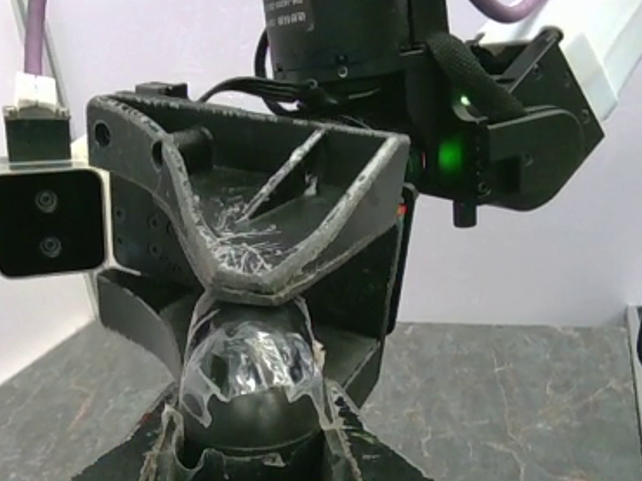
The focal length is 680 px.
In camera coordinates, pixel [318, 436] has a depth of 11.5 centimeters.
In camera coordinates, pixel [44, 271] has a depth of 24.7 centimeters.
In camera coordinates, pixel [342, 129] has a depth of 18.4 centimeters.
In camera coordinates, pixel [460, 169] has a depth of 29.0 centimeters.
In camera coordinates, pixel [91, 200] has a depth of 25.0 centimeters.
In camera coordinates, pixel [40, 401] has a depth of 74.5 centimeters.
